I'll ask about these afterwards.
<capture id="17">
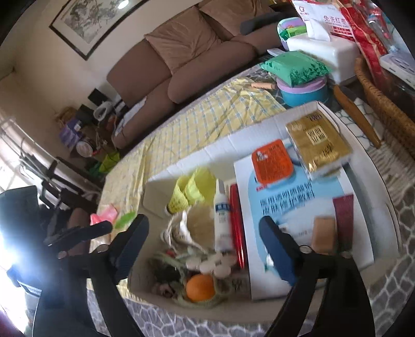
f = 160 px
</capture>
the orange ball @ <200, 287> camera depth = 14.1 cm
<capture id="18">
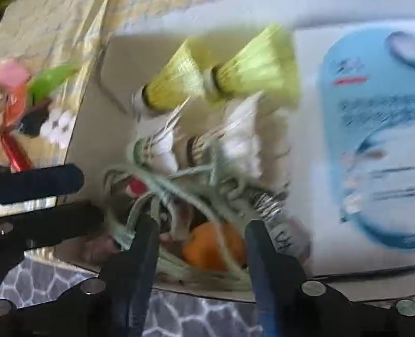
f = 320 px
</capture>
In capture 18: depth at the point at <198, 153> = 20.9 cm
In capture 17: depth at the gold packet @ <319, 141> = 13.1 cm
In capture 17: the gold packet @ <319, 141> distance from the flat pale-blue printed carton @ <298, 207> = 7.2 cm
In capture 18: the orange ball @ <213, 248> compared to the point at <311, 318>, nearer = the point at <311, 318>
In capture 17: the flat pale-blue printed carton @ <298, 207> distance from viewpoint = 14.1 cm
